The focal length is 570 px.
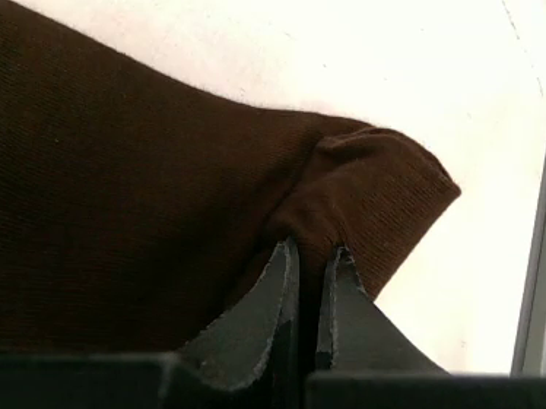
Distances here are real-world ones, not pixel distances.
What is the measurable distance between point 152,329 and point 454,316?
0.11 meters

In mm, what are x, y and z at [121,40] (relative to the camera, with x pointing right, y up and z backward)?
(-42, 47, -166)

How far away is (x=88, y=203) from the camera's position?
149mm

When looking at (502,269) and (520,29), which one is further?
(520,29)

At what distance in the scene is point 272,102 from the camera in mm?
187

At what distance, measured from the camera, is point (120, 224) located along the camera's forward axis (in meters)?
0.15

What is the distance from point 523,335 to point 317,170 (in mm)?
120

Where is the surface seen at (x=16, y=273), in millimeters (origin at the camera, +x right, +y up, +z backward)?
(-58, -16, -139)

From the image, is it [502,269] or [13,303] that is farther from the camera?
[502,269]

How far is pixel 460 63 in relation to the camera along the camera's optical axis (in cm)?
24.0

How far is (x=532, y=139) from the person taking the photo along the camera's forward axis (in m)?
0.26

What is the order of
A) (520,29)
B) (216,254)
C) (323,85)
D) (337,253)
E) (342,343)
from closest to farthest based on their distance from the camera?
1. (342,343)
2. (337,253)
3. (216,254)
4. (323,85)
5. (520,29)

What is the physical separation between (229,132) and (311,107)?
0.04 metres

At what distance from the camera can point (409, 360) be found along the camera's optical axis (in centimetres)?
7.6

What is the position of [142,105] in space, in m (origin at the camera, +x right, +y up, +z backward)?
(-0.035, 0.027, -0.162)

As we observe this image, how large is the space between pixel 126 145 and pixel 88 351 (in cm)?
5.3

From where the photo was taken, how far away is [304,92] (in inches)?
7.66

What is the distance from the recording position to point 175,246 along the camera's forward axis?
6.27 inches

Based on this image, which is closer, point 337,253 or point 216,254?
point 337,253

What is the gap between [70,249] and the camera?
0.478 feet

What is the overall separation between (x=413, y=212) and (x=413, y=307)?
0.146 ft

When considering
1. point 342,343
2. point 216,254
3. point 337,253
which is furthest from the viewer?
point 216,254

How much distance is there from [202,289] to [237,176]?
1.37 inches
